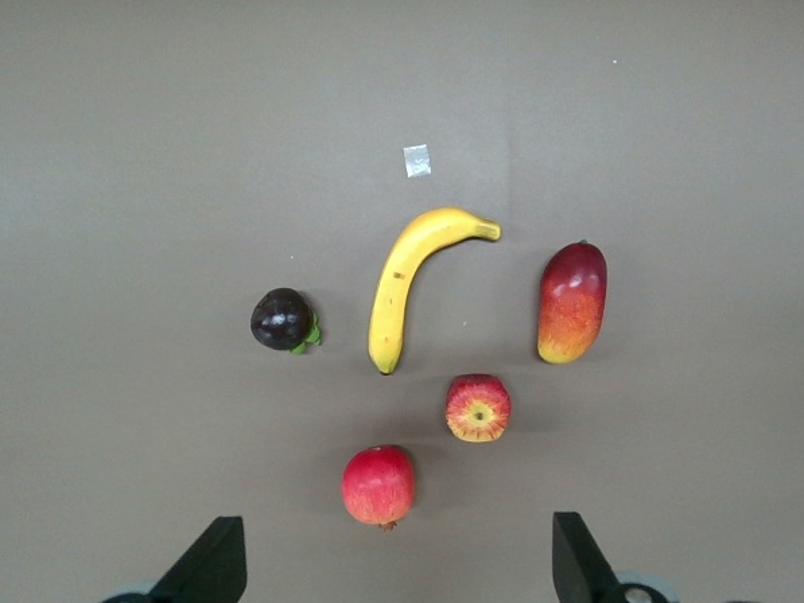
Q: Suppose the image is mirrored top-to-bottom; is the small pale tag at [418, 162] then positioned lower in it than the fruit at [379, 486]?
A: Yes.
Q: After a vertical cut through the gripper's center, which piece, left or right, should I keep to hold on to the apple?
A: Right.
